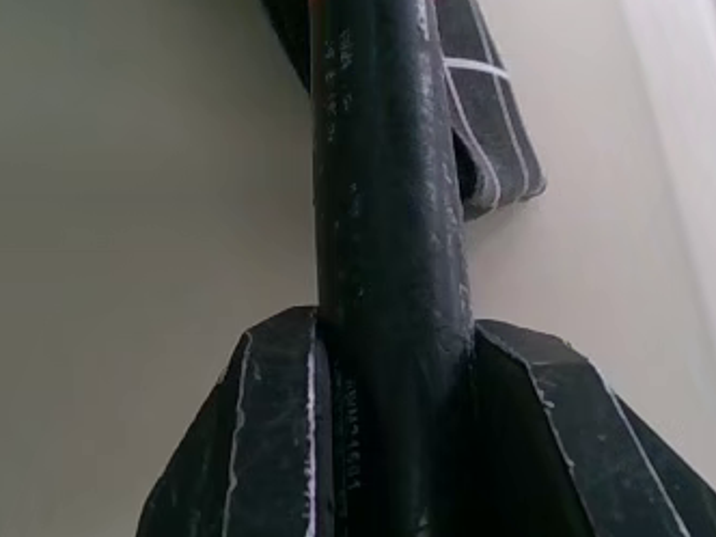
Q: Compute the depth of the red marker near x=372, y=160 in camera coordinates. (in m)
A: around 0.095 m
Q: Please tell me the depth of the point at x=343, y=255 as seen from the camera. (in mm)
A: around 91 mm
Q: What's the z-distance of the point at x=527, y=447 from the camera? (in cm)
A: around 7.0 cm
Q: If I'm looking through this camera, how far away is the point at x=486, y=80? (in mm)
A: around 202 mm
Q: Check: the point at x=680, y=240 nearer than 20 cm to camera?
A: no
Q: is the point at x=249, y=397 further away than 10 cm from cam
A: no
